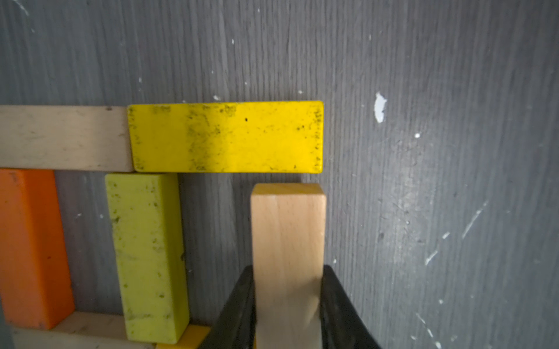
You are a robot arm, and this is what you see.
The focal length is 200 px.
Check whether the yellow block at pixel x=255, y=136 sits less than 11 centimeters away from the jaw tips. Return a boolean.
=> True
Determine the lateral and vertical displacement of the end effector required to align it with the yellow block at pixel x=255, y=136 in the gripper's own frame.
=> Left 1.3 centimeters, up 6.0 centimeters
